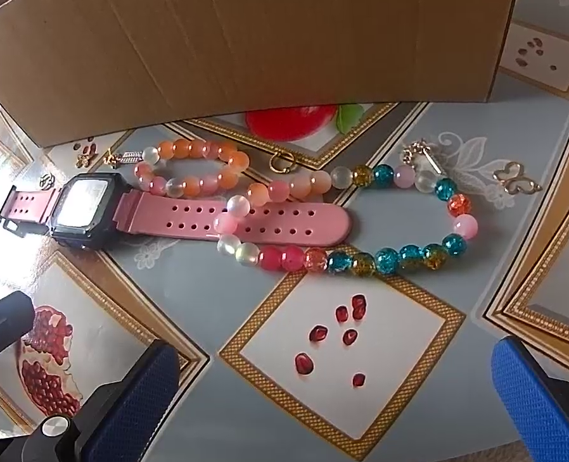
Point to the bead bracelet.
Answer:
[377,232]

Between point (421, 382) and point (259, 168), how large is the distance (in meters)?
0.112

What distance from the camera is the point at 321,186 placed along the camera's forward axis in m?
0.157

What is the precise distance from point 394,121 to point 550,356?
0.400ft

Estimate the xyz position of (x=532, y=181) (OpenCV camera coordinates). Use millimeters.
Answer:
(105, -22, 141)

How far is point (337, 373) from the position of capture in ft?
0.406

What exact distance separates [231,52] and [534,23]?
199 millimetres

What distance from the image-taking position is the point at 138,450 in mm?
81

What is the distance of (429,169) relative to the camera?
0.499 ft

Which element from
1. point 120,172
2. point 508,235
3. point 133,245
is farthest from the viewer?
point 120,172

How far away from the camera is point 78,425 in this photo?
0.071 meters

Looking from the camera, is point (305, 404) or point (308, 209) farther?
point (308, 209)

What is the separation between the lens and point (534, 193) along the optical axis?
0.138 metres

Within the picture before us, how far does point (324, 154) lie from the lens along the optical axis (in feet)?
0.556

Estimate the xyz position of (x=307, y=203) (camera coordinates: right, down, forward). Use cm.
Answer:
(0.9, -1.1, 15.7)

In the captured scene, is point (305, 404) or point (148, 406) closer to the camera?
point (148, 406)

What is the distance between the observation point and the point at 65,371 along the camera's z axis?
145 millimetres

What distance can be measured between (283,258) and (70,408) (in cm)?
11.4
